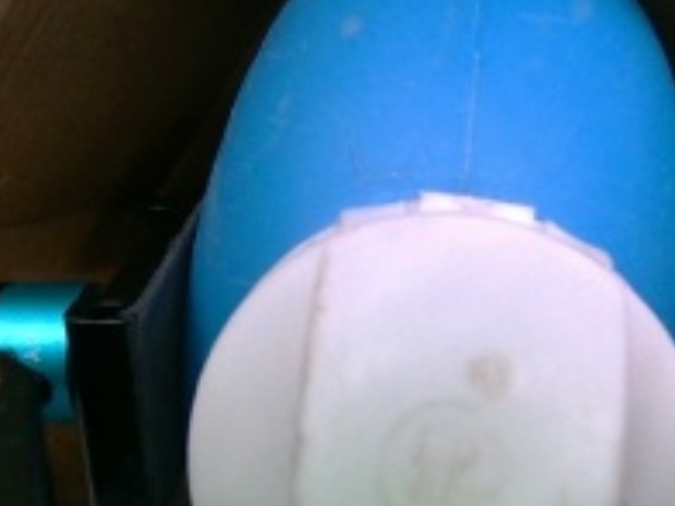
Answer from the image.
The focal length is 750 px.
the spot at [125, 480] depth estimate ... 3.2 in
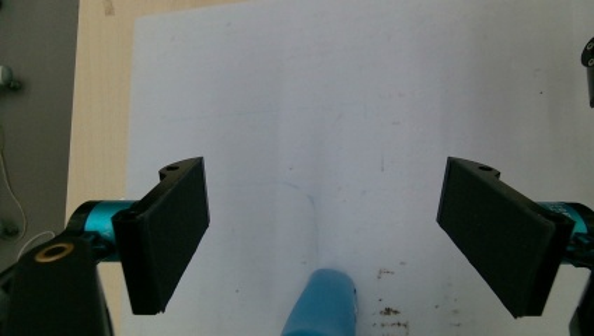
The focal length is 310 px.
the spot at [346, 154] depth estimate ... 11.4 in
